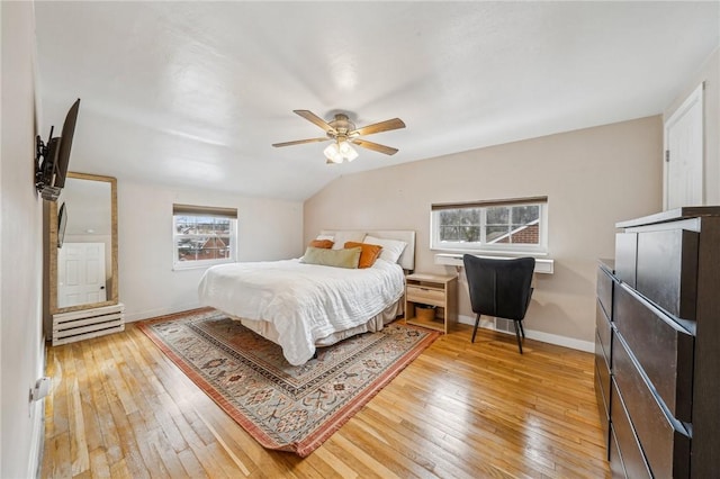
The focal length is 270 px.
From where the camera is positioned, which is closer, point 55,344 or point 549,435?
point 549,435

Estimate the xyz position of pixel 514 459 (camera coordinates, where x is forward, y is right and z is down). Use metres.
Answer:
(1.45, 0.84, 1.19)

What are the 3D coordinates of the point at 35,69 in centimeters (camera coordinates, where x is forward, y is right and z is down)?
(161, -195, -103)

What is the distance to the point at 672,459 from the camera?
0.65 meters

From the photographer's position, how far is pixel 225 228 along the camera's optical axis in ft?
14.8

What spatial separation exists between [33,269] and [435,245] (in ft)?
12.0

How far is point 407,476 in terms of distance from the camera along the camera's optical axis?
1345 millimetres

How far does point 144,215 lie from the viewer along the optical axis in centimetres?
358

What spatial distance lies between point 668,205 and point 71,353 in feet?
18.0

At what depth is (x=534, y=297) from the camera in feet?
9.65

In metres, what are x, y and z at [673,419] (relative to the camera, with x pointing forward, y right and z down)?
(0.66, 0.77, 0.45)

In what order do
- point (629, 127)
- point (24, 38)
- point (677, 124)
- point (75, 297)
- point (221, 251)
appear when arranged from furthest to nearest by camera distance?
point (221, 251), point (75, 297), point (629, 127), point (677, 124), point (24, 38)

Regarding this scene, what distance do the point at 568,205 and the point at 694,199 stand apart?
39.3 inches

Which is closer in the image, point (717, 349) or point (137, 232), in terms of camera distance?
point (717, 349)

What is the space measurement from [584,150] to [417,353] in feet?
8.55

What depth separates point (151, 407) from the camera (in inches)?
71.9

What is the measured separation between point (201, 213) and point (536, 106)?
4361mm

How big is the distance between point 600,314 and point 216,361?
2974 mm

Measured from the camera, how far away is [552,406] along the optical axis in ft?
6.13

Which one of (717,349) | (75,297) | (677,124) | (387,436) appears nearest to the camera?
(717,349)

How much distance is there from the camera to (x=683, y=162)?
1938 millimetres

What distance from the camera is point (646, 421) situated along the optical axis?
0.82 meters

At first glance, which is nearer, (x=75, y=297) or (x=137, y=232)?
(x=75, y=297)
